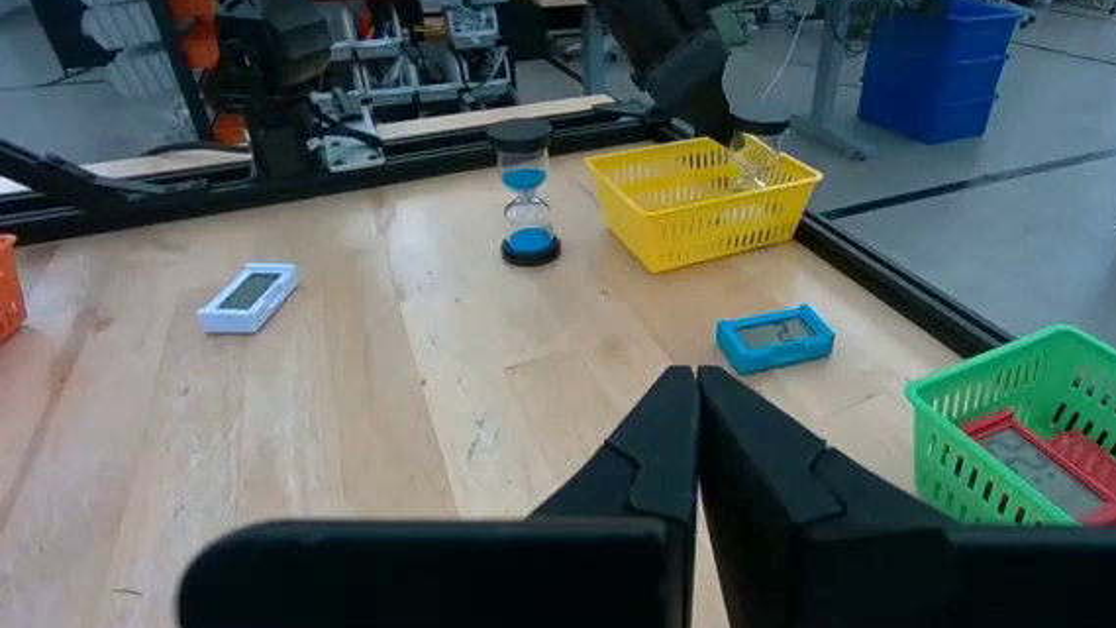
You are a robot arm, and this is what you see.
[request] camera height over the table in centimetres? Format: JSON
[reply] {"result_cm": 24.7}
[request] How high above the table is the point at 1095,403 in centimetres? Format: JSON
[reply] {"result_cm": 3.7}
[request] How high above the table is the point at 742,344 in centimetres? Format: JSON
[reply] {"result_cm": 1.5}
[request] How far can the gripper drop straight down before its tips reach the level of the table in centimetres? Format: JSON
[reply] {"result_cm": 17.3}
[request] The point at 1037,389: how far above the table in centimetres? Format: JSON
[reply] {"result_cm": 3.4}
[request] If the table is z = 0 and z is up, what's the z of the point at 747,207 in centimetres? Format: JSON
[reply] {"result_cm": 4.4}
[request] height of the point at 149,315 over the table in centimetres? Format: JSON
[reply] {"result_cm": 0.0}
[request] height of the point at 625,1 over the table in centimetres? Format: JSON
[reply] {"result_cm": 17.6}
